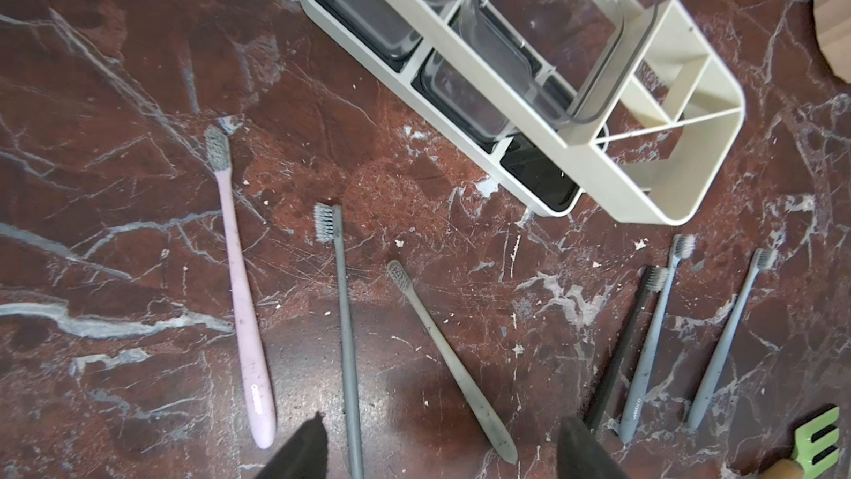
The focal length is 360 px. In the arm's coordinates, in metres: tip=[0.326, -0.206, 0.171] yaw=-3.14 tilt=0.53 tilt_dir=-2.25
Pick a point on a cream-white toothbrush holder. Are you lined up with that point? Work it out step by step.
Cream-white toothbrush holder: at (652, 148)
Spot straight below the gripper: (359, 297)
Error right in the image ≈ 0.255 m
Error up in the image ≈ 0.105 m
Image right, in the arm's axes = (cos(yaw), sin(yaw)) = (cos(-3.14), sin(-3.14)) = (-1.000, -0.002)
Image up, in the arm's axes = (-sin(yaw), cos(yaw)) = (0.002, -1.000)
Move = error right * image right + error up * image up = 0.255 * (-1.000, -0.002) + 0.105 * (0.002, -1.000) = (-0.255, -0.106) m
New position = tip + move = (0.326, -0.206) + (-0.255, -0.106) = (0.071, -0.312) m
Distance to move = sqrt((-0.255)^2 + (-0.106)^2) = 0.276 m
Lined up (within 0.02 m)? 0.276 >= 0.02, so no
